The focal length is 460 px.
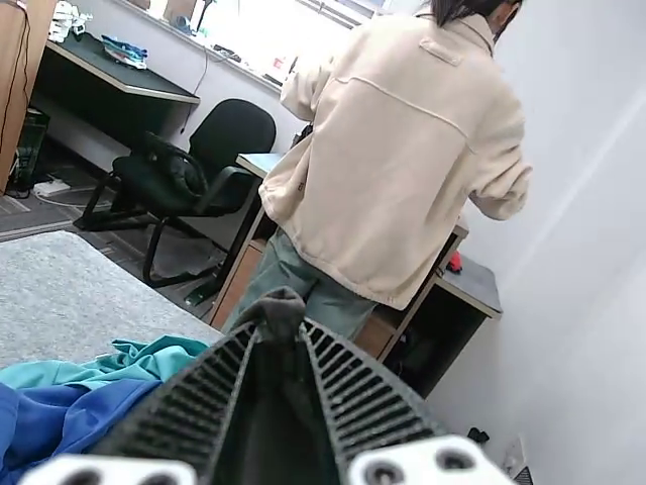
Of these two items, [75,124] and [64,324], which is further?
[75,124]

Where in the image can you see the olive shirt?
(275, 308)

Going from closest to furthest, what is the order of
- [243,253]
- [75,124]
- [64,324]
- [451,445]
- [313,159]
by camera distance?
[451,445] → [64,324] → [313,159] → [243,253] → [75,124]

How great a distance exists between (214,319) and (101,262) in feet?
2.356

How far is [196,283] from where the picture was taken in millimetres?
2139

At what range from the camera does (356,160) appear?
0.990 meters

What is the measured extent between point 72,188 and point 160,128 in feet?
1.805

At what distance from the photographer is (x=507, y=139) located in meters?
0.971

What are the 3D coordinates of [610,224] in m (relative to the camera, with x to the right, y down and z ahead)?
(1.037, -0.045, 1.600)

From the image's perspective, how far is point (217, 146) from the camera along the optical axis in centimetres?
224.4

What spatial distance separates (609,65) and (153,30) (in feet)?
6.659

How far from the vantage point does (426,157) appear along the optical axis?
3.126ft

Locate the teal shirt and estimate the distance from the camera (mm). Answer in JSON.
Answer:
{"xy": [132, 358], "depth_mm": 508}

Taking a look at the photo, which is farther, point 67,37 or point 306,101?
point 67,37

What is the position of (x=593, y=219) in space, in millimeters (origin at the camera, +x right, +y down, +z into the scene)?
(1004, -65, 1644)

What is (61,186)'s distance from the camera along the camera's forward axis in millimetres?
2332

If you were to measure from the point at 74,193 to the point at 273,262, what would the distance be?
164.5cm

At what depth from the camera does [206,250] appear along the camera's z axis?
2425mm

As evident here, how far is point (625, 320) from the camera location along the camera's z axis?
1.422m
